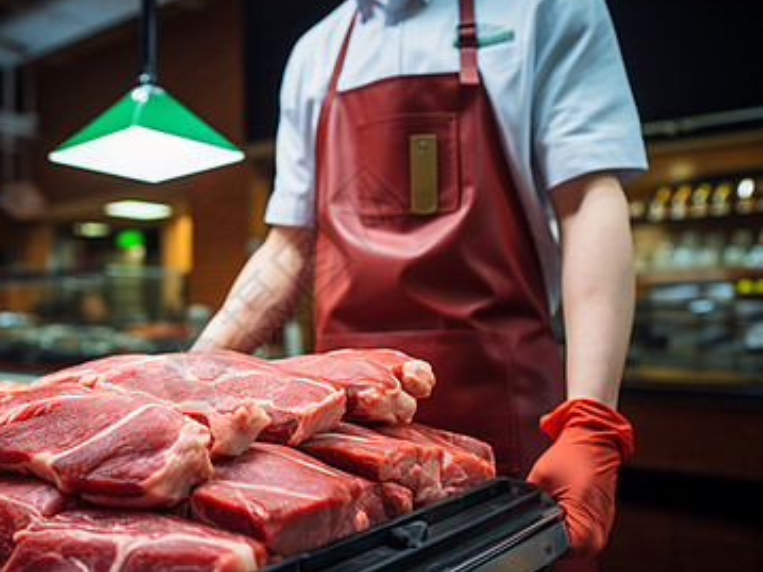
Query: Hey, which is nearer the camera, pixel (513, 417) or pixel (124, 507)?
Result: Pixel (124, 507).
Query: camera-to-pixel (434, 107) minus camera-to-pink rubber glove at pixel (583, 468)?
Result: 20.6 cm.
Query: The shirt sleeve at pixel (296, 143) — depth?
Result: 130.4 cm.
